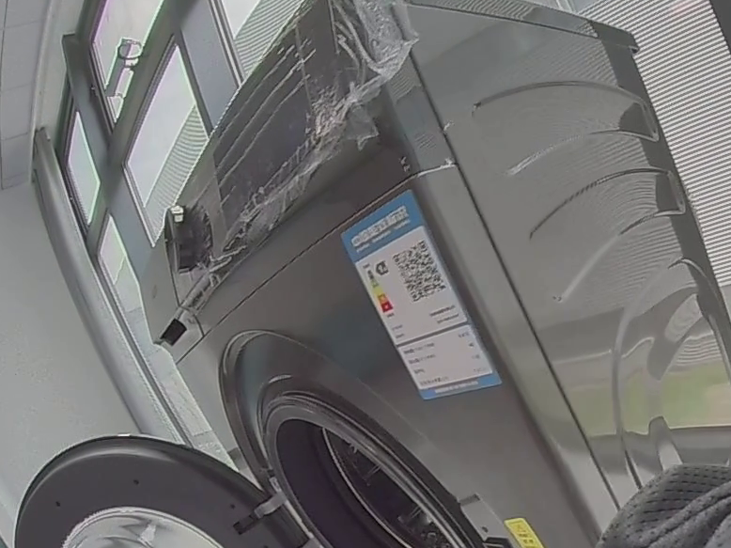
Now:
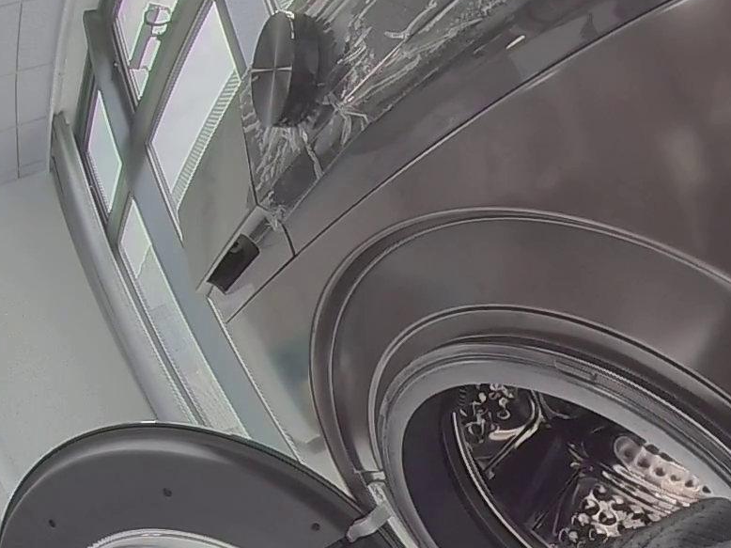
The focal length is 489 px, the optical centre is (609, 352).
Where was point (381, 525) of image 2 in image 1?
[279, 507]
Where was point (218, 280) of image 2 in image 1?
[166, 338]
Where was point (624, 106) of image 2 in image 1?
[303, 297]
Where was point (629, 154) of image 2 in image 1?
[311, 318]
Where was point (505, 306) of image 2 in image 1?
[297, 379]
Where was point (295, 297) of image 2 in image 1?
[209, 359]
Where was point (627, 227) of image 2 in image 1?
[321, 351]
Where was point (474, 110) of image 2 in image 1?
[256, 286]
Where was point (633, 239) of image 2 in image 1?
[325, 356]
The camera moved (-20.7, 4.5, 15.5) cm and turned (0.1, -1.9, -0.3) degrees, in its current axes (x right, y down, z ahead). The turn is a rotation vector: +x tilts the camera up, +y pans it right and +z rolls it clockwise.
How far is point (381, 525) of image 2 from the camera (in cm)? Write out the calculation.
Same point in image 1: (279, 507)
Lens distortion: too large to triangulate
Estimated depth ≈ 40.8 cm
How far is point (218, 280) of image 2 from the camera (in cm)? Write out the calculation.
Same point in image 1: (166, 338)
Lens distortion: too large to triangulate
Estimated depth ≈ 35.0 cm
